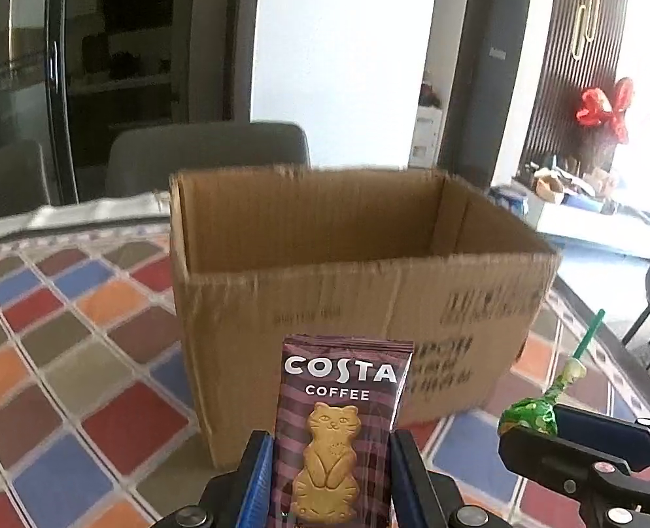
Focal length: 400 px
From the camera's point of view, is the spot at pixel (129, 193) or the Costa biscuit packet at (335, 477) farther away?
spot at pixel (129, 193)
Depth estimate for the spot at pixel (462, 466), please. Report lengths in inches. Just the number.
9.9
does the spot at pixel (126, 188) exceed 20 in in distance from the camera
yes
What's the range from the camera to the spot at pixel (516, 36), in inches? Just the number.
94.8
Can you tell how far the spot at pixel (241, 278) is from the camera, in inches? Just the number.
6.6
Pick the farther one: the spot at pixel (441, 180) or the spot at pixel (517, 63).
spot at pixel (517, 63)
